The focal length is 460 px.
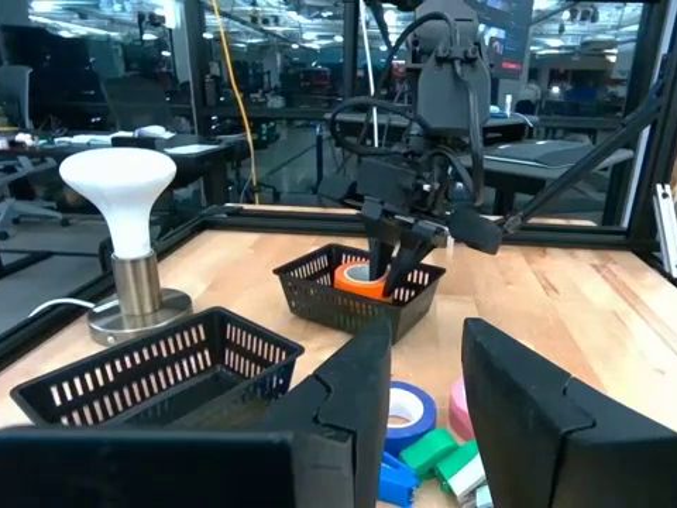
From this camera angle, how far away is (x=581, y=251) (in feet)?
2.33

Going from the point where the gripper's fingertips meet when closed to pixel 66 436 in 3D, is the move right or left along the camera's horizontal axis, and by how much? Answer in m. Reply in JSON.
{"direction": "left", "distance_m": 0.042}

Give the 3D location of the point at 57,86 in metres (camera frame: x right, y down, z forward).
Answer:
(-2.023, -1.209, 3.500)

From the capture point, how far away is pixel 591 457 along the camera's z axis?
1.92 inches

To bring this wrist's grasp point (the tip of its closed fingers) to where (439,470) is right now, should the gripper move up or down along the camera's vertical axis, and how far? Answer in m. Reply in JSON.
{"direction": "down", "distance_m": 0.120}

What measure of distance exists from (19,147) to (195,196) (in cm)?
116.2

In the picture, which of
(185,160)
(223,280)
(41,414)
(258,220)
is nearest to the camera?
(41,414)

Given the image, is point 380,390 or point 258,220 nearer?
point 380,390

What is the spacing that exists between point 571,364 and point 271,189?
3318 mm

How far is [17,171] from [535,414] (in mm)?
4418

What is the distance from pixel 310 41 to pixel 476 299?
322.8 centimetres

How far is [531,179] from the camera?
3.610 feet

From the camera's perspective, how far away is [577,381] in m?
0.07

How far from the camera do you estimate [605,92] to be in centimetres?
300.4

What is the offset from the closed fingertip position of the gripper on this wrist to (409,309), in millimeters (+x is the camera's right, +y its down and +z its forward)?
(51, 35, 344)

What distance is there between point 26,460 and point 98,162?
443mm

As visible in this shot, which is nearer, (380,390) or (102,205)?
(380,390)

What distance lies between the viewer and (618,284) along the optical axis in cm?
59.1

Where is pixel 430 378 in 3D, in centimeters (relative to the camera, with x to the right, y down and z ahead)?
(8.3, 11.2, 40.2)

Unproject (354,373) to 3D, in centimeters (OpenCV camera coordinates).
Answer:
(0.3, 1.9, 7.4)

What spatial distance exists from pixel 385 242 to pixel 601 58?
332.9cm

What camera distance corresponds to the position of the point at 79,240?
3543 millimetres

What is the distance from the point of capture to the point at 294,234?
0.80m

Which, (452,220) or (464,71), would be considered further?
(452,220)

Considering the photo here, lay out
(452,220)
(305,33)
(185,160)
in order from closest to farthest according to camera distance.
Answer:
(452,220), (185,160), (305,33)

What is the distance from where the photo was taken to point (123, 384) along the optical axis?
0.36 meters

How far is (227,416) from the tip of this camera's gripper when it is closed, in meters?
0.24
